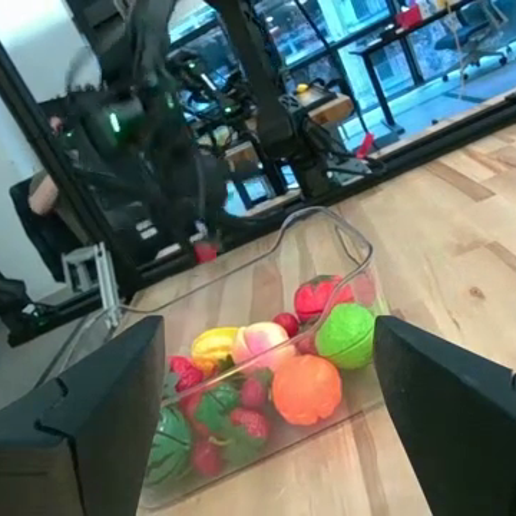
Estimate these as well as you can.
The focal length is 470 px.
Is the tupperware at (268,374) within a radius of 41 centimetres around the gripper fingertips? Write 1 for yes and 0 for no. 1
